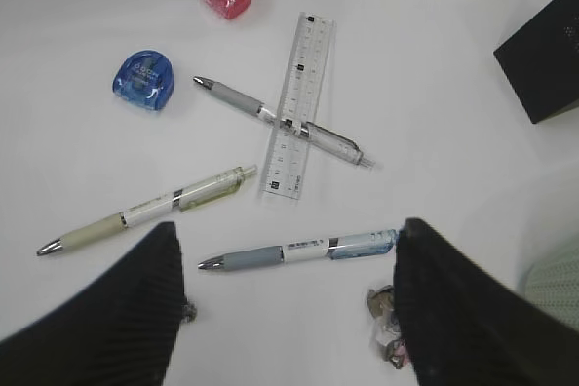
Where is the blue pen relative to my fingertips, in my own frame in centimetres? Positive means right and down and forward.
[+6.3, +13.6, +17.2]
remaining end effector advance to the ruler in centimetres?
21.6
